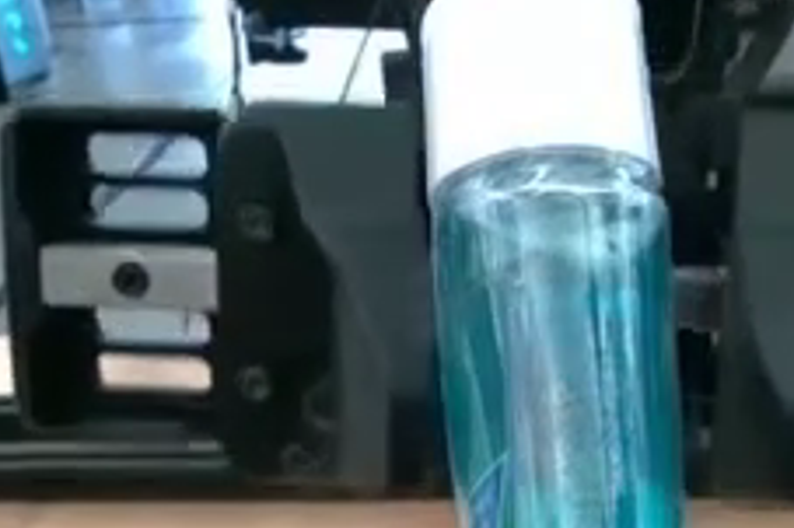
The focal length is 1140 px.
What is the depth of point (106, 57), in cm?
454.7
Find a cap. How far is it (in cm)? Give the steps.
Pixel: (533, 50)
Opposite edges: (424, 79), (640, 55)
Size in pixels = √((640 - 424)² + (79 - 55)²) = 217 px
Physical size ≈ 2.1 cm
Distance from the camera = focal length × physical size / size in pixels = 1140 × 2.1 / 217 = 11.0 cm
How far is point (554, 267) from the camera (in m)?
0.099
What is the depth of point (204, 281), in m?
0.181
